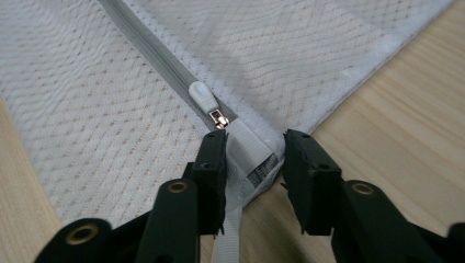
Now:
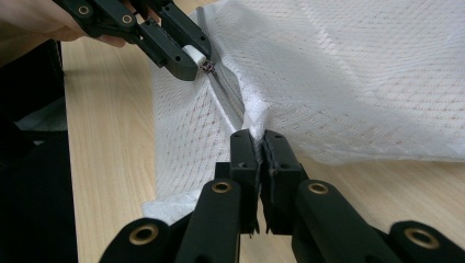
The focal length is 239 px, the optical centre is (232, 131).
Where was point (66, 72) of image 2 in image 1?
out of view
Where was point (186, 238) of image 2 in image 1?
on the gripper
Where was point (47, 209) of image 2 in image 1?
out of view
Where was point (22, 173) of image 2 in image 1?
out of view
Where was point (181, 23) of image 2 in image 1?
moved
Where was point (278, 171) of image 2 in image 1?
on the gripper
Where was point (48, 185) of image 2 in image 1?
out of view
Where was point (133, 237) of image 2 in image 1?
on the gripper
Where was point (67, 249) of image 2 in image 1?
out of view
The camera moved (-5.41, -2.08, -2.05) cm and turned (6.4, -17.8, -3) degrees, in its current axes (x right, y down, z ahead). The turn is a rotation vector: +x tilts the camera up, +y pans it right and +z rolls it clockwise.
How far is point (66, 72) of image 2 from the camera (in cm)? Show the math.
In image 1: out of view, so can't triangulate
Estimated depth: about 33.4 cm
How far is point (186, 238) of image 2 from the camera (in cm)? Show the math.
In image 1: it moves with the camera, so can't triangulate
Estimated depth: about 5.1 cm
